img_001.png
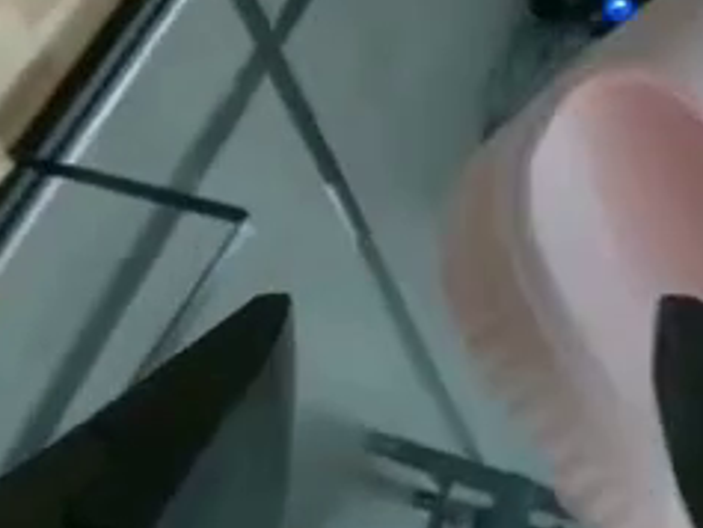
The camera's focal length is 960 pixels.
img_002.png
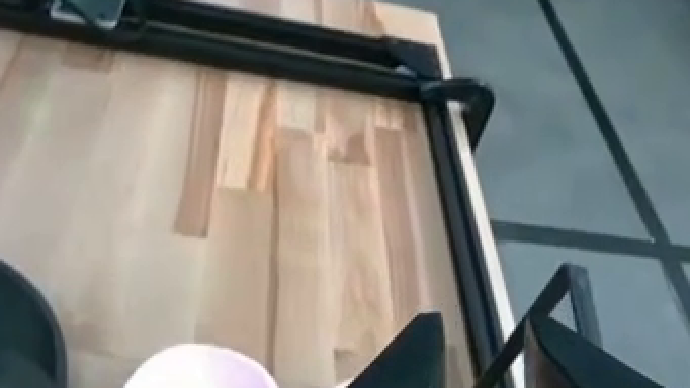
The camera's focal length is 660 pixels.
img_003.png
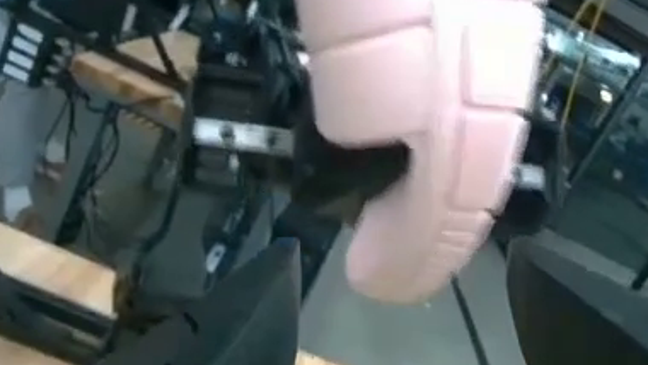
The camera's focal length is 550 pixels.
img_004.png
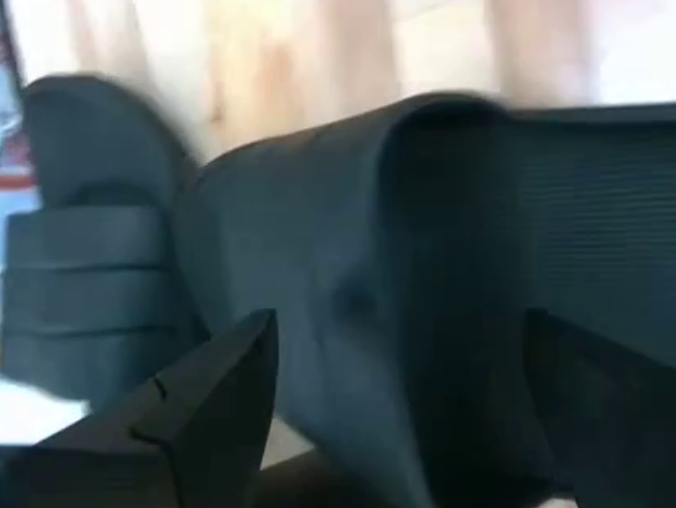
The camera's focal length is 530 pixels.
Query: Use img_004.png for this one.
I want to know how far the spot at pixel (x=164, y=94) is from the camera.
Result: 244 mm
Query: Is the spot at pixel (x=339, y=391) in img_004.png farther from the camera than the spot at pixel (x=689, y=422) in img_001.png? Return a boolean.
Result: True
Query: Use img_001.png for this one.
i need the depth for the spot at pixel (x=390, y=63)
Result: 2694 mm
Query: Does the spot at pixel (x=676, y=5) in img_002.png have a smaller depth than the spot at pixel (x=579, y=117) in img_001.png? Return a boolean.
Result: False
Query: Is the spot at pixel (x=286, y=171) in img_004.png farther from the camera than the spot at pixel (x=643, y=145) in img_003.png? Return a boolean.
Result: False
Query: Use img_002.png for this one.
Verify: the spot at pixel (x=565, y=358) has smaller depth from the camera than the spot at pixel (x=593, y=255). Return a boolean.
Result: True
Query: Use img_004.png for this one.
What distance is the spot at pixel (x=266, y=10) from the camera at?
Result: 194 mm
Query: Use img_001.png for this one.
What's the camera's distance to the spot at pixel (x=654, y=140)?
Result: 164 mm
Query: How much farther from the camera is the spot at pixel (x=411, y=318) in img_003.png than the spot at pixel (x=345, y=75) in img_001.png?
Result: 446 mm
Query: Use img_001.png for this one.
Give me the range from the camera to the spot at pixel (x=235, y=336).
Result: 96 mm
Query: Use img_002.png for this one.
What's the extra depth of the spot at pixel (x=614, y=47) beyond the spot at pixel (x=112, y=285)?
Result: 2338 mm
